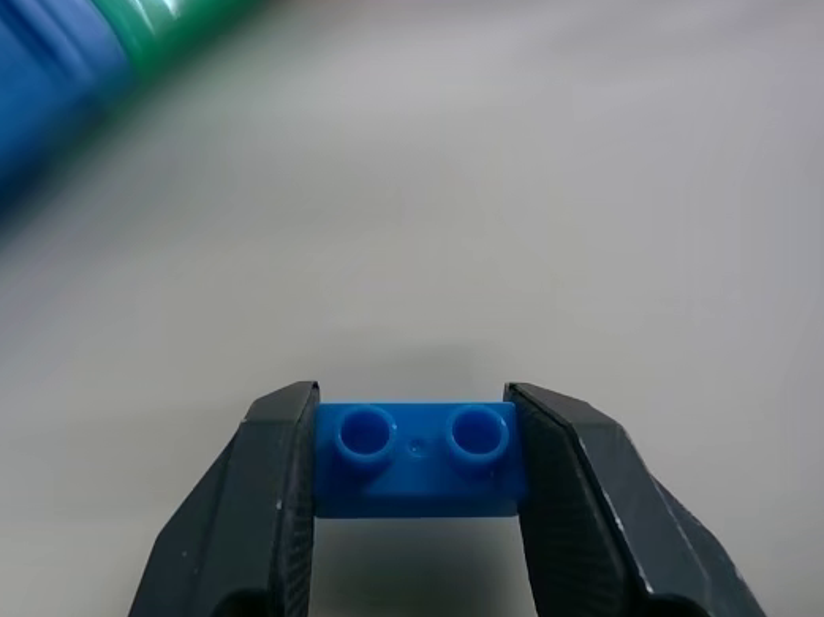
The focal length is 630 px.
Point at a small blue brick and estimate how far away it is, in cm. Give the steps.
Position in the image: (389, 459)
Edge pixels: (419, 404), (420, 517)
Size in pixels = sqrt((420 - 419)^2 + (517 - 404)^2) = 113 px
Actual size ≈ 1.7 cm
Distance = focal length * actual size / size in pixels = 630 * 1.7 / 113 = 9.5 cm
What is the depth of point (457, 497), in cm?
9.0
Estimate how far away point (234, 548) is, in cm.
6.3
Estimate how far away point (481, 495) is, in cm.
8.9
